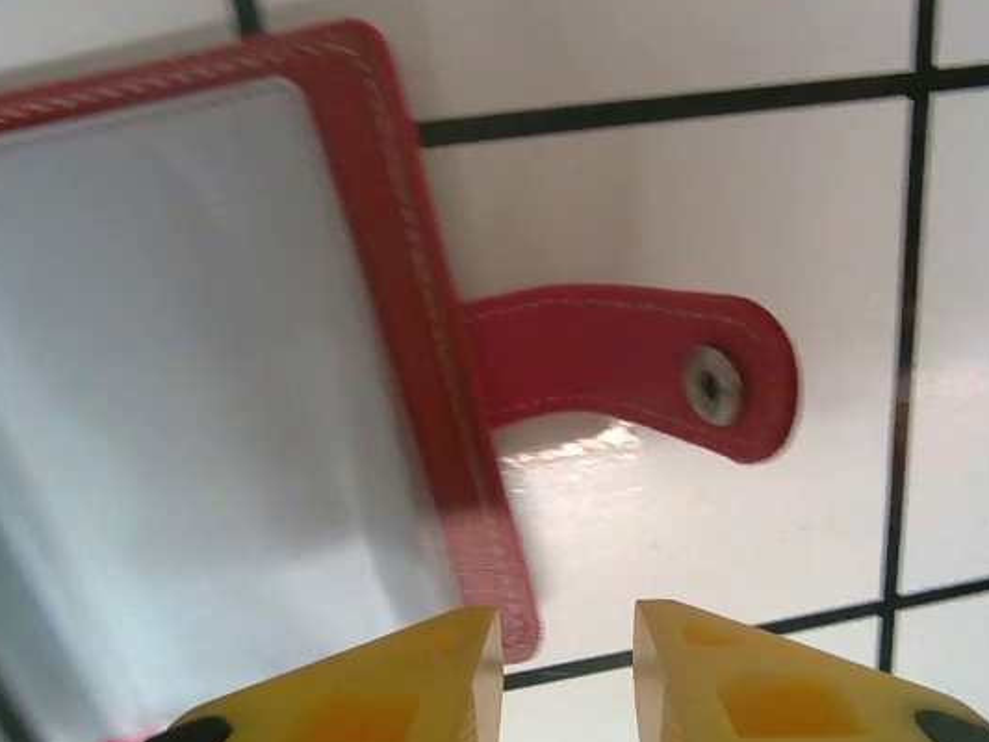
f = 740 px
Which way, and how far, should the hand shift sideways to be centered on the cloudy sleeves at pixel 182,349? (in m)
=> 0.055 metres to the left
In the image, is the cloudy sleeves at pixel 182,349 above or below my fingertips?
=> above
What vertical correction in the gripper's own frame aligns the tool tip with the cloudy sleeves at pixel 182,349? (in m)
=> 0.029 metres up
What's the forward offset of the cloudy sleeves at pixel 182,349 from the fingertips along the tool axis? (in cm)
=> 2.6 centimetres
